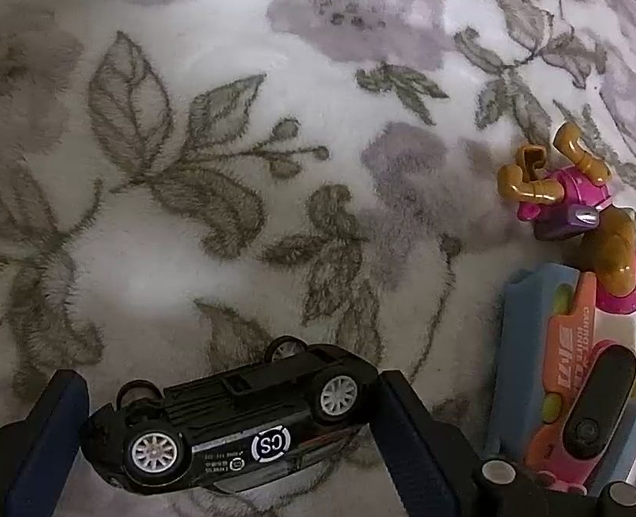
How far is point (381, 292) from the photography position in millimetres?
150

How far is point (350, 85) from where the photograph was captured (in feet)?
0.520

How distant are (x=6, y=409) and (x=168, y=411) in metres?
0.056

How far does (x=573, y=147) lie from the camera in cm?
15.9

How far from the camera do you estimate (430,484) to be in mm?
76

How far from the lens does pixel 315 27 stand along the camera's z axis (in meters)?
0.158

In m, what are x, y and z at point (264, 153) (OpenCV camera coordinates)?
(-0.016, -0.032, 0.144)

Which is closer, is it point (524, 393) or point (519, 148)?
point (524, 393)

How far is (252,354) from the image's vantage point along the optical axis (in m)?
0.133

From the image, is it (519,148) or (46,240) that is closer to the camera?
(46,240)

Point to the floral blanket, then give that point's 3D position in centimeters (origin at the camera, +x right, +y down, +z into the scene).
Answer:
(73, 71), at (-7.5, -6.0, 12.7)

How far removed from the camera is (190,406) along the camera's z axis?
0.321 feet

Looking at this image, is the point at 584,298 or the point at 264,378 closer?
the point at 264,378

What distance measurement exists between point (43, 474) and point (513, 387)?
0.458ft

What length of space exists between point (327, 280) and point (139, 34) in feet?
0.330

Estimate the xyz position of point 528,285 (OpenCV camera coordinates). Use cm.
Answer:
(7.4, 0.9, 15.3)

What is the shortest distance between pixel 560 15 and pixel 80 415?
27.8 centimetres

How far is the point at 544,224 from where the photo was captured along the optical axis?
0.169 meters
